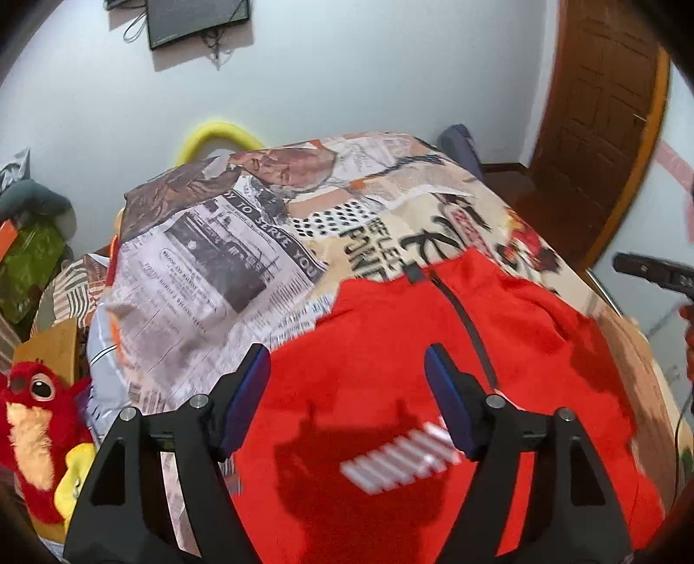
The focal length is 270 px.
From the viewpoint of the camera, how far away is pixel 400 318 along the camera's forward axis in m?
0.259

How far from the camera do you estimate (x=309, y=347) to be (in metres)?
0.253

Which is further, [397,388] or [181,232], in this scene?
[181,232]

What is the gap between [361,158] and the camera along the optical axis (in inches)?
18.87

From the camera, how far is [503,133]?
55.70 inches

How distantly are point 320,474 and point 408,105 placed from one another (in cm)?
144.7

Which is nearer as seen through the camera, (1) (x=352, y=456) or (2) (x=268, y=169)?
(1) (x=352, y=456)

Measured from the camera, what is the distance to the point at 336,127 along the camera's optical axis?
3.624 ft

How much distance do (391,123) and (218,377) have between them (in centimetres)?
132.6

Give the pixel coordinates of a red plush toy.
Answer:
(34, 416)

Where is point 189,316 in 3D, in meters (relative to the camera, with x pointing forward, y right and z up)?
(0.275, -0.187, -0.043)

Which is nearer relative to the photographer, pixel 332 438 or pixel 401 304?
pixel 332 438

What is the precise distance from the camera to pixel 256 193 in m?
0.402

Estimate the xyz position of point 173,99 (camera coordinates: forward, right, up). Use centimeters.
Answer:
(70.6, -69.8, 72.5)

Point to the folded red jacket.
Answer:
(390, 369)

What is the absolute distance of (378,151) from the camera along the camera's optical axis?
491 millimetres

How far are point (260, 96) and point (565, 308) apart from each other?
119.8 cm

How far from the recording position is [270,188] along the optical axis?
1.381ft

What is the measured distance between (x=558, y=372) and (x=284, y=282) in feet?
1.212
